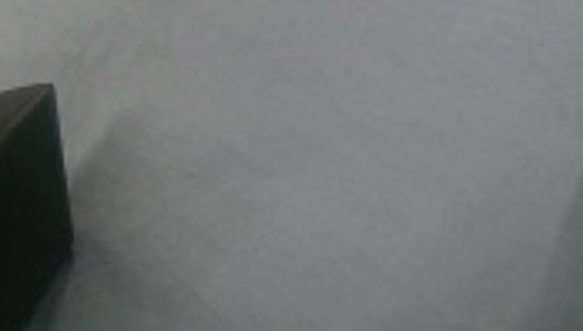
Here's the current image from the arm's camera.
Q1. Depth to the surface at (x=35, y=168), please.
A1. ~9 cm

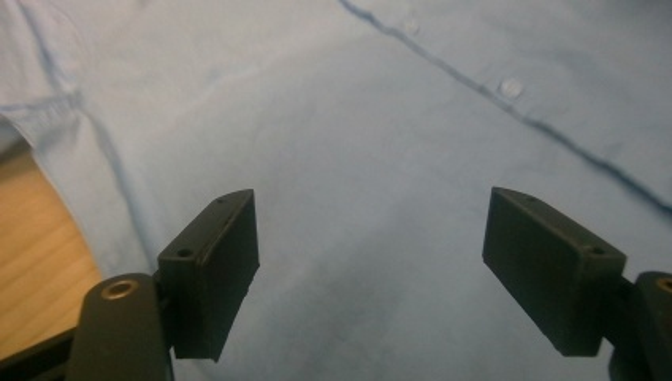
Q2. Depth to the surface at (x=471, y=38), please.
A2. ~22 cm

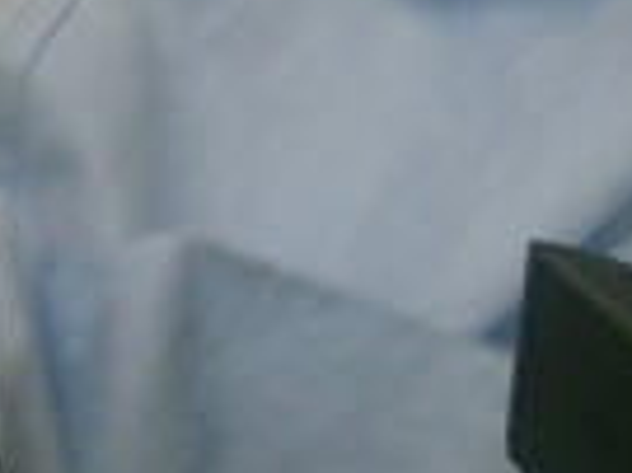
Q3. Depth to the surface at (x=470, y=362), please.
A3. ~14 cm

